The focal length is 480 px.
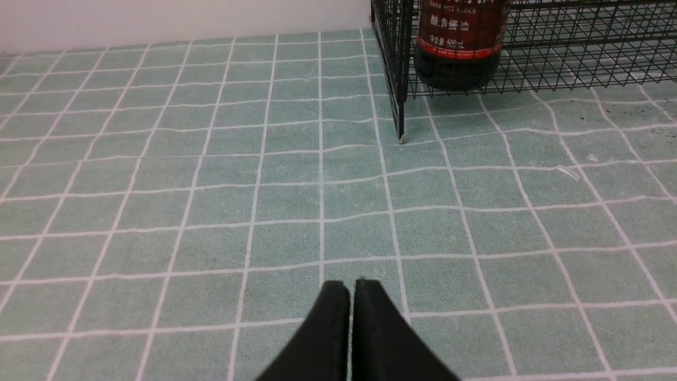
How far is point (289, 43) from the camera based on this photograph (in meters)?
0.517

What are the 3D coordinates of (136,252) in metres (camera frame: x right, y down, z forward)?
(-0.127, 0.035, 0.298)

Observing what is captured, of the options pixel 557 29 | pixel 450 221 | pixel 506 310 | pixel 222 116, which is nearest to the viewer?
pixel 506 310

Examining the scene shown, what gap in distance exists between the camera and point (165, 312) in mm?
264

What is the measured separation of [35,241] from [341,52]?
0.324m

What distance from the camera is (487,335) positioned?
0.809 feet

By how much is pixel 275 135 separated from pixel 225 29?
8.33 inches

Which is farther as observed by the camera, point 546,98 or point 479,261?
point 546,98

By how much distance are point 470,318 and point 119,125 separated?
12.83 inches

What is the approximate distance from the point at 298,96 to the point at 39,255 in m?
0.239

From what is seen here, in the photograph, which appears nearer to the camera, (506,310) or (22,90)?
(506,310)

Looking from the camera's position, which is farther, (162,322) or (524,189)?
(524,189)

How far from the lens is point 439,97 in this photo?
1.387 ft

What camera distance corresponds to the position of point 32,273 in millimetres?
288

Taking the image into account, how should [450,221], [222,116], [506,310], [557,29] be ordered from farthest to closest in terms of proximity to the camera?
[557,29] → [222,116] → [450,221] → [506,310]

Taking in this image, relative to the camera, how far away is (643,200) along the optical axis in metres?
0.319

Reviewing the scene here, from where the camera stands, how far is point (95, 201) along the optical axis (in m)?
0.337

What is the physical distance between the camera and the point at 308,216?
12.44 inches

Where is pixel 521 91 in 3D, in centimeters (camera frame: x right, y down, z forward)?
(16.1, -9.3, 42.8)

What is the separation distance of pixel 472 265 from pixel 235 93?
274 millimetres

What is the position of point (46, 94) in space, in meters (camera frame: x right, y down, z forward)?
(-0.278, -0.096, 0.454)

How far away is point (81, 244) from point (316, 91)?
233 mm

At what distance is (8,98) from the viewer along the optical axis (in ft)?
1.479
